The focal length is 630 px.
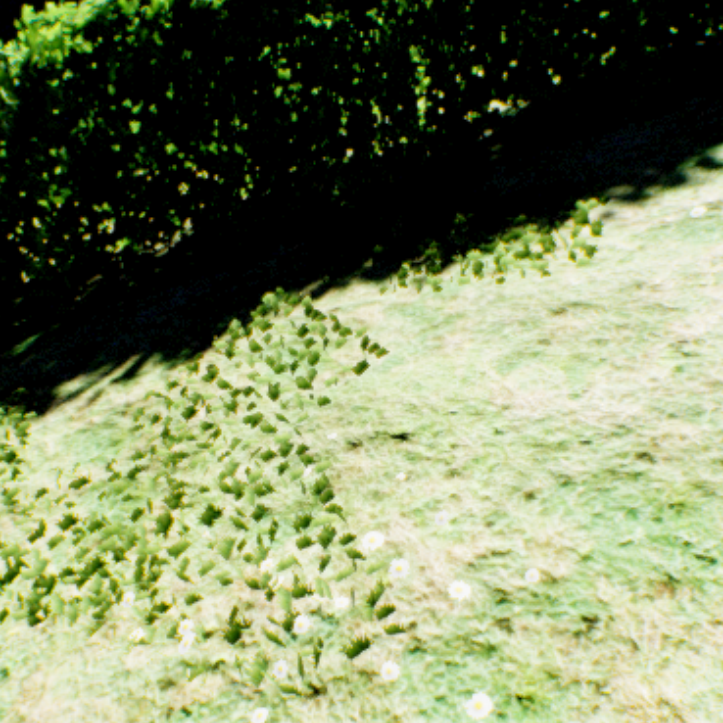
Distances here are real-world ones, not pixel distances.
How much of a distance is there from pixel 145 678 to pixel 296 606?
0.67 meters

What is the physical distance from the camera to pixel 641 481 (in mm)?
2367

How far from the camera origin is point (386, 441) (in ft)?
9.94

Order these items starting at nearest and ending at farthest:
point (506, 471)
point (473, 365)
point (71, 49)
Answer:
point (506, 471), point (473, 365), point (71, 49)

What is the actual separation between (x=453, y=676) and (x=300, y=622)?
0.61 meters

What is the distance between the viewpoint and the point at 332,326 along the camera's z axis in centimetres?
426

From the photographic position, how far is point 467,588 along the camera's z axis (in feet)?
7.18

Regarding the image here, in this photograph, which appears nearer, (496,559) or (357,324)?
(496,559)

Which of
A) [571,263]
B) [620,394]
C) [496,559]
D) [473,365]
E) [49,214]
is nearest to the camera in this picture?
[496,559]

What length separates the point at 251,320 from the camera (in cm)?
479

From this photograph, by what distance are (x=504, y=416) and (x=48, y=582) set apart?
2460 mm

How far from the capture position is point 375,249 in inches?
198

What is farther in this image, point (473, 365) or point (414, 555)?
point (473, 365)

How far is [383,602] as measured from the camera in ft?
7.47

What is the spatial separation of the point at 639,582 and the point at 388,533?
0.94 meters

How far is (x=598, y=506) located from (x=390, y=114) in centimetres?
453

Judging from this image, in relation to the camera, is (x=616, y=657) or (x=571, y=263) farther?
(x=571, y=263)

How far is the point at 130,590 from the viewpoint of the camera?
2.88 m

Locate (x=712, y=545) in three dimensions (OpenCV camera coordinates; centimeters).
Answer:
(116, 62, 208)

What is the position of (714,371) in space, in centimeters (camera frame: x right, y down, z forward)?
(150, 6, 276)

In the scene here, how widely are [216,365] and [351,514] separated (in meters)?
2.04

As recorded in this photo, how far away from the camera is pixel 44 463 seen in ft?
13.8

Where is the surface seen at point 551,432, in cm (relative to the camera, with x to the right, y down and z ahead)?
(82, 32, 274)
